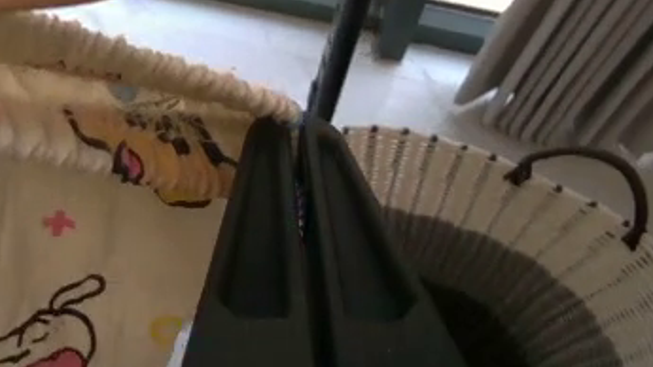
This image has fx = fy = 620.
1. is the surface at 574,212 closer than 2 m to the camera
yes
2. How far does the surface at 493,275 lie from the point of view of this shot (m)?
approximately 0.929 m
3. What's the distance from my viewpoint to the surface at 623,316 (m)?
approximately 0.783 m
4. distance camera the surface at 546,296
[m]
approximately 0.881 m
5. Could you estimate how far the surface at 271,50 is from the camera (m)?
approximately 1.143 m
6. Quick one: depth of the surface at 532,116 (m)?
approximately 1.334 m
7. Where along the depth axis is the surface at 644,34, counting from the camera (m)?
approximately 1.223 m
